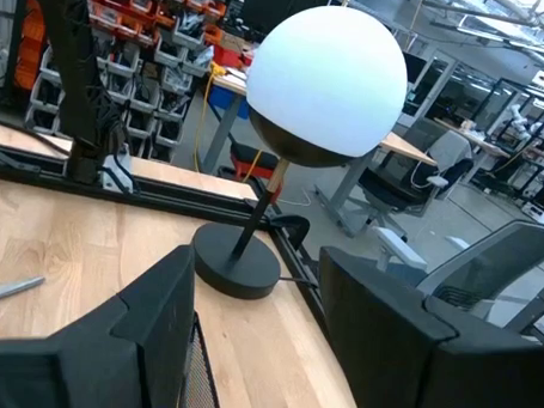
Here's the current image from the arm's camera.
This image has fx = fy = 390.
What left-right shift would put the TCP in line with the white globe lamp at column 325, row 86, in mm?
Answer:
111 mm to the right
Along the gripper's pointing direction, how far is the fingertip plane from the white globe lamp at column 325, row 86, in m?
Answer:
~0.351 m
